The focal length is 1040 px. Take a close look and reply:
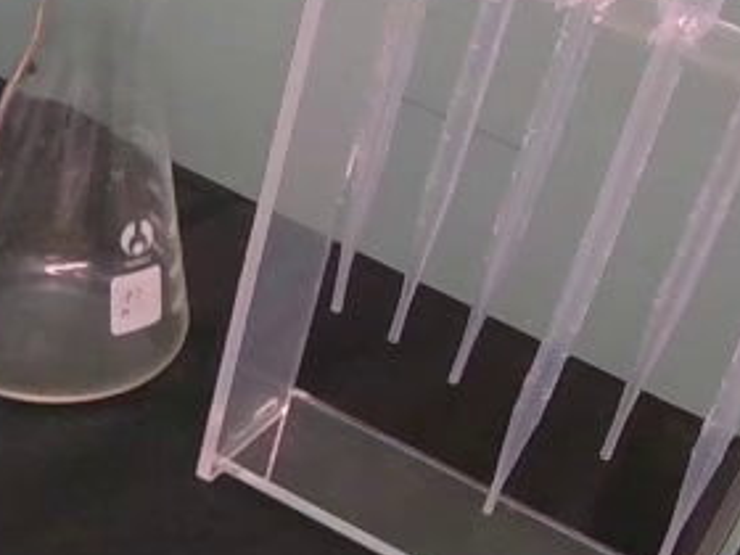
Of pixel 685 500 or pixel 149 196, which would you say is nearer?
pixel 685 500

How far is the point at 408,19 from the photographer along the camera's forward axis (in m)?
0.272

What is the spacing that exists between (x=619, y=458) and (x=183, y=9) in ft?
1.836

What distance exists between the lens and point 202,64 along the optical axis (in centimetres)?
82.7

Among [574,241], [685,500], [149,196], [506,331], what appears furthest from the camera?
[574,241]

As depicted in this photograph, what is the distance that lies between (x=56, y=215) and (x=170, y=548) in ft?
0.337

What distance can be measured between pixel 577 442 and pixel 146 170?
182 millimetres

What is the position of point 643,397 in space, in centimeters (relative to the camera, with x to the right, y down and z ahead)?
(11.4, 5.0, 42.3)

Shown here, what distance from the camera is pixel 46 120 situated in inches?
12.62

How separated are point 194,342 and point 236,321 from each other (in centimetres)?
9.1

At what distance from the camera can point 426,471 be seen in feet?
1.165

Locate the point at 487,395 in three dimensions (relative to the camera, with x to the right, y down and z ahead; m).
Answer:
(0.046, 0.046, 0.406)

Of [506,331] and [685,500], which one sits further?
[506,331]

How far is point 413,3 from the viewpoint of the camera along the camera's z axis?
270 mm

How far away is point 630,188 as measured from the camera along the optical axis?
0.256 m

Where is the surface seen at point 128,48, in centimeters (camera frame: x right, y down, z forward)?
(-6.9, -6.7, 31.7)

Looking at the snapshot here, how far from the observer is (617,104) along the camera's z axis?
0.639 m

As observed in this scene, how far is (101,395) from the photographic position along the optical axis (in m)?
0.355

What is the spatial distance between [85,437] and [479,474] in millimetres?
128

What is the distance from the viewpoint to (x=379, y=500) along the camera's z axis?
341 mm

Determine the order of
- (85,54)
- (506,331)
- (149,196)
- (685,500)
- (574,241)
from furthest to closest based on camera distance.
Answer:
(574,241) → (506,331) → (149,196) → (85,54) → (685,500)

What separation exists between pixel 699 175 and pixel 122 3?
1.370 feet
